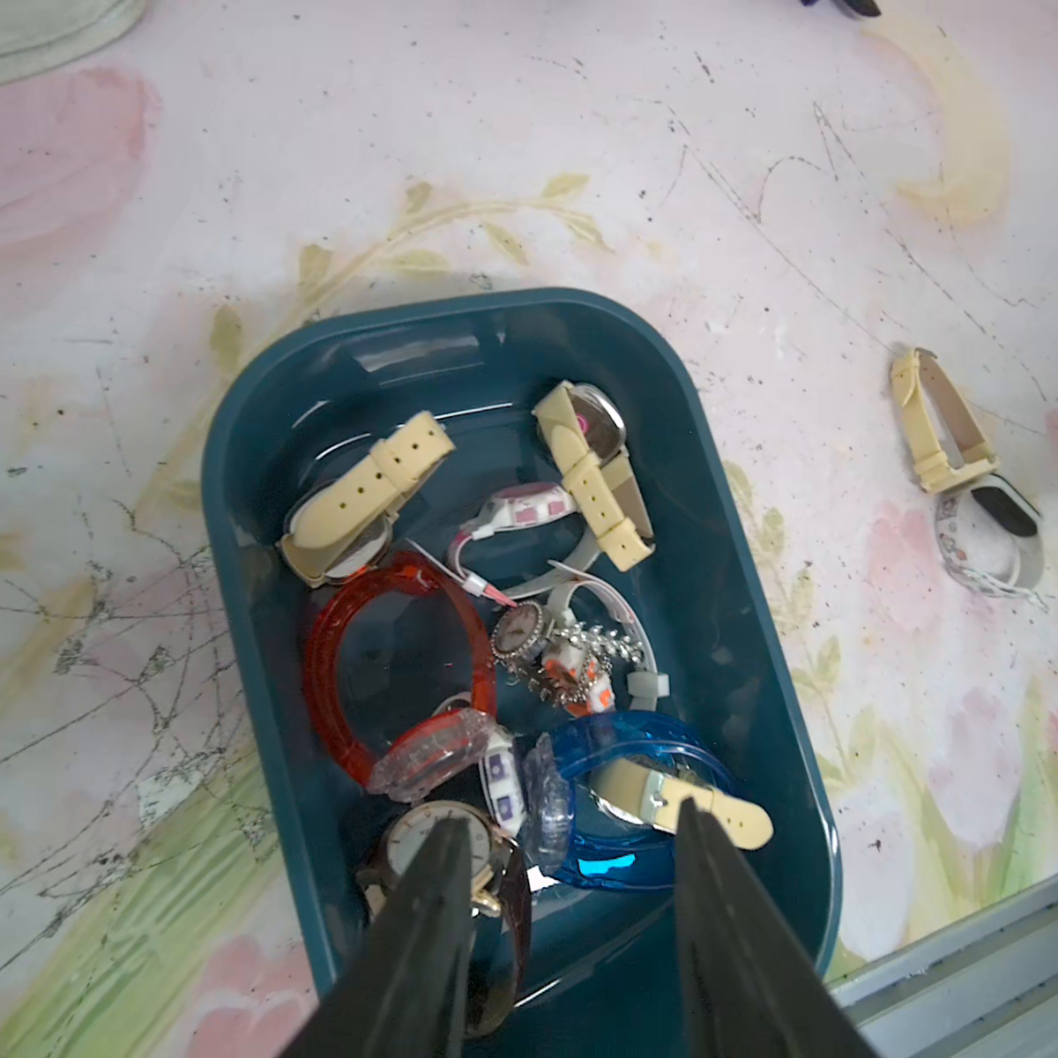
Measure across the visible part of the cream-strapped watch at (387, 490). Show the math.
Actual span ≈ 7.3 cm
Opposite edges: (292, 569), (450, 439)
Span in the image = √((450 − 292)² + (569 − 439)²) = 205 px
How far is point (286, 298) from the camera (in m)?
0.24
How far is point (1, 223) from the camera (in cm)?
21.3
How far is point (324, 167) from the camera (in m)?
0.26
